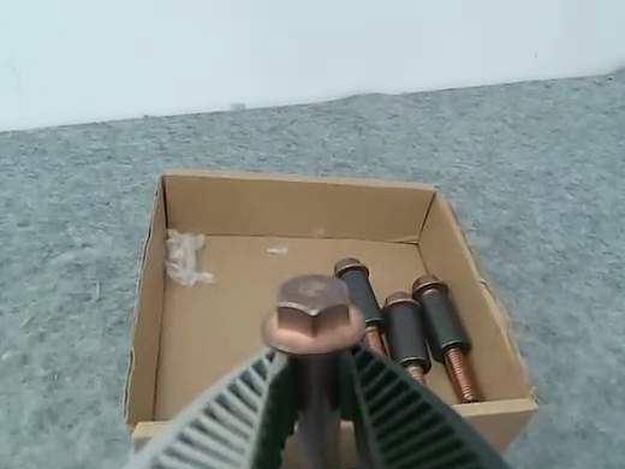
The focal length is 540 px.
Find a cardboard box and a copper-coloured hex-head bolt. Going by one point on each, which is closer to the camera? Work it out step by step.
Cardboard box: at (273, 229), depth: about 31.6 cm
Copper-coloured hex-head bolt: at (446, 336), depth: about 26.6 cm
Depths: 26.6 < 31.6
Closer: copper-coloured hex-head bolt
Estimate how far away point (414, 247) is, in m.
0.337
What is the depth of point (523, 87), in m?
0.565
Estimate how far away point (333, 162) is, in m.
0.405
